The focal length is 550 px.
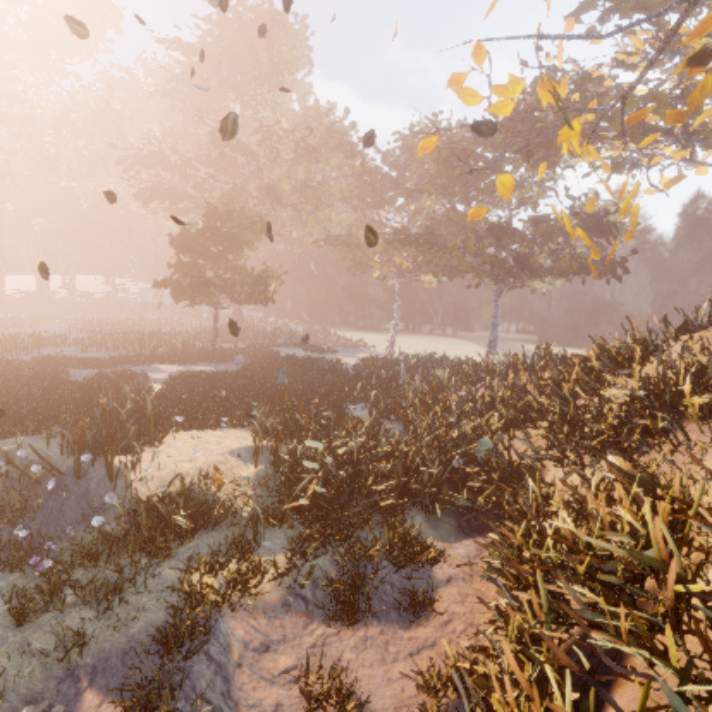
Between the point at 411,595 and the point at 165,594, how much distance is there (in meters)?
4.18

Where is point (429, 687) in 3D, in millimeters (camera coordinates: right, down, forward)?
(955, 4520, 7872)

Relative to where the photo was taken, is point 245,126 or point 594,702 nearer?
point 594,702

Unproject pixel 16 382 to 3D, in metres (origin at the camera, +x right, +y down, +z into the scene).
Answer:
(-14.54, 1.10, 22.27)

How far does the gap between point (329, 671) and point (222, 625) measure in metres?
1.79

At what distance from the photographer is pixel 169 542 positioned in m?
10.5

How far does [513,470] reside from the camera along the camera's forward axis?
1399cm

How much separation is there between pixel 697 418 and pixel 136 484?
37.2 feet

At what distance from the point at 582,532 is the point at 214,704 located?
17.8 feet

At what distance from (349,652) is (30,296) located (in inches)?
3074

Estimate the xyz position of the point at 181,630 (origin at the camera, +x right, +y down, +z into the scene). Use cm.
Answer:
(-250, 385, 772)

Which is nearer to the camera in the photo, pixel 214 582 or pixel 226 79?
pixel 214 582

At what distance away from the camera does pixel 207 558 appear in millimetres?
10435

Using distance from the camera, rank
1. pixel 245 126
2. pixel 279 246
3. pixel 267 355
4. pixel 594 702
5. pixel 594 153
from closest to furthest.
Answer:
pixel 594 702, pixel 594 153, pixel 267 355, pixel 245 126, pixel 279 246

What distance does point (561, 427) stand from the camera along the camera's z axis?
13.7 meters

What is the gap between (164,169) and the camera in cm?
3967

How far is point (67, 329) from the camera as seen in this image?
4939 centimetres

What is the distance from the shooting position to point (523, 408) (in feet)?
53.5

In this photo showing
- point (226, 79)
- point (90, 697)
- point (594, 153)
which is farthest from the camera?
point (226, 79)

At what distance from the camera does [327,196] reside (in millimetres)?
46852

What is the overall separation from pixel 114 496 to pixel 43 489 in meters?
2.48

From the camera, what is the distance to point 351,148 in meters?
43.3
